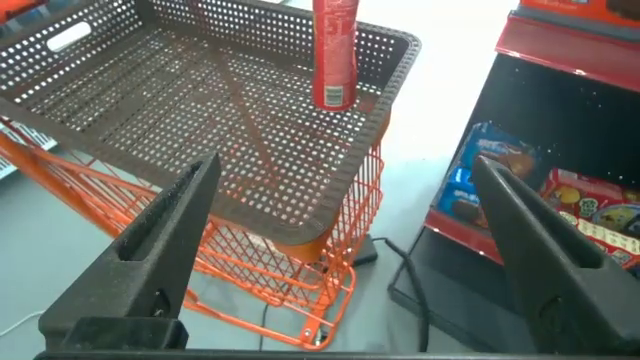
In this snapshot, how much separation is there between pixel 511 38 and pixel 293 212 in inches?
12.50

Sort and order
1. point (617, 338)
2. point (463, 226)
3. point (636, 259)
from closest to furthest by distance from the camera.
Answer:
point (617, 338) → point (636, 259) → point (463, 226)

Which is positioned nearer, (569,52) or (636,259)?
(569,52)

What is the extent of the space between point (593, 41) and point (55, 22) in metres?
0.717

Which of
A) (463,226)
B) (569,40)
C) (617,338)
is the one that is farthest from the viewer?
(463,226)

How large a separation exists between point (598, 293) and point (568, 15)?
1.323ft

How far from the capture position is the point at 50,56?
49.6cm

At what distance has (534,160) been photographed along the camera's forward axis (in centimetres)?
66.8

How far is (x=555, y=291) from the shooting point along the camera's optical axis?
82mm

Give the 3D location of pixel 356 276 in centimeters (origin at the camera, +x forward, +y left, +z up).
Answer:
(115.7, -13.1, -32.7)

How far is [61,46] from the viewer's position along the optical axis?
50.6 centimetres

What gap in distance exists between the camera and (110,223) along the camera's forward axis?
0.552 m

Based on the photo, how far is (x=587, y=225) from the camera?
0.574 m

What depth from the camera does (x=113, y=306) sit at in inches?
2.66

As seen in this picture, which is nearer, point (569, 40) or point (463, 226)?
point (569, 40)

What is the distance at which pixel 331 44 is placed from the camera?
369 mm

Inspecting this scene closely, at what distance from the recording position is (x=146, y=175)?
316mm

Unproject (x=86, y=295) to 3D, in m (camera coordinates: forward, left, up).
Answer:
(0.070, 0.050, -0.024)

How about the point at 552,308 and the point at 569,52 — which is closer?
the point at 552,308

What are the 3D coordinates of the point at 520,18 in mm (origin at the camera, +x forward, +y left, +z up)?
(362, -226, 186)

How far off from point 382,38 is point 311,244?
0.331m

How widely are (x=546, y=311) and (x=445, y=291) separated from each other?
104.9 centimetres
